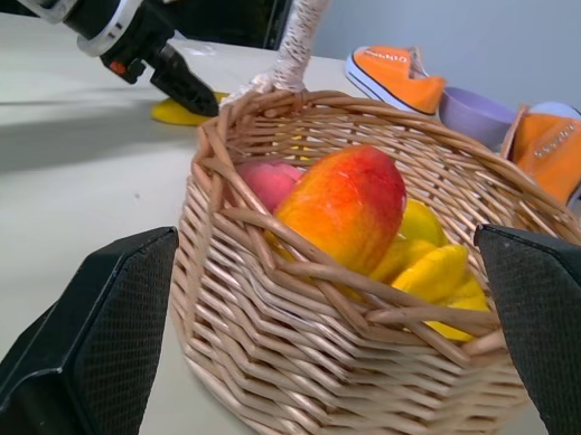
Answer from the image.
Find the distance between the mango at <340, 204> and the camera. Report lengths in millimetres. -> 182 millimetres.
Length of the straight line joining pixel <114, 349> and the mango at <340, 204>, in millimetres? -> 128 millimetres.
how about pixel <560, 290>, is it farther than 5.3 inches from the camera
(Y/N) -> N.
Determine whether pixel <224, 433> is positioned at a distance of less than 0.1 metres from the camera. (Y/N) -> N.
